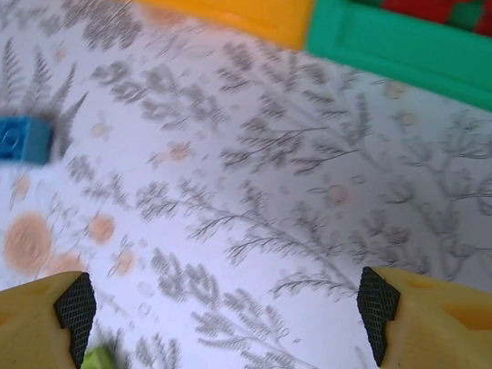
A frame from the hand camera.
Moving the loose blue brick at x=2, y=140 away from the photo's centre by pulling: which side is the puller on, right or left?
Left
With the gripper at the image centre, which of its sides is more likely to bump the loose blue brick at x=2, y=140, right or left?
Left
